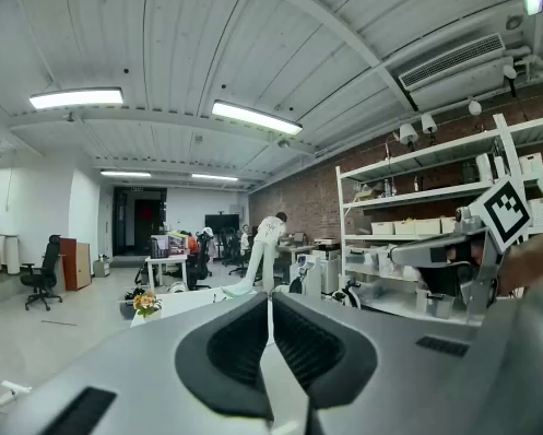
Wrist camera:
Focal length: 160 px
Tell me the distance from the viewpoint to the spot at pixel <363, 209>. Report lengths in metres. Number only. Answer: 2.48
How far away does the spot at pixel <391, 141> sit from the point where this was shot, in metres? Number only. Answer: 2.06
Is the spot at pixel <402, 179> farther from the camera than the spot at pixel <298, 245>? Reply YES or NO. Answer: NO
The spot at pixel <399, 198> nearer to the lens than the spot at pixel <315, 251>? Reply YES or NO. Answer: YES
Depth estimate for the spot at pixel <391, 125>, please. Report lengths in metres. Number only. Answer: 1.94
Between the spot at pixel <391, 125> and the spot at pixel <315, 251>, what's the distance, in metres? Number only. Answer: 2.36
